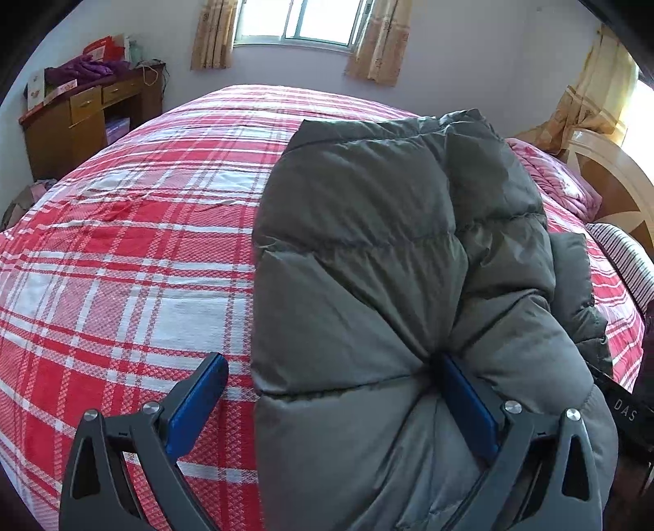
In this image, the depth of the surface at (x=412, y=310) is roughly 11cm.
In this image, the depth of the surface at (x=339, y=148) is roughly 11cm.
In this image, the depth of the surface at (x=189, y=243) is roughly 17cm.
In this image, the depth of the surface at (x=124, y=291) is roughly 13cm.
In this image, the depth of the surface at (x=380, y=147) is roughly 11cm.
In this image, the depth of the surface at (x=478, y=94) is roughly 150cm.
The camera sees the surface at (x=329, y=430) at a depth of 8cm.
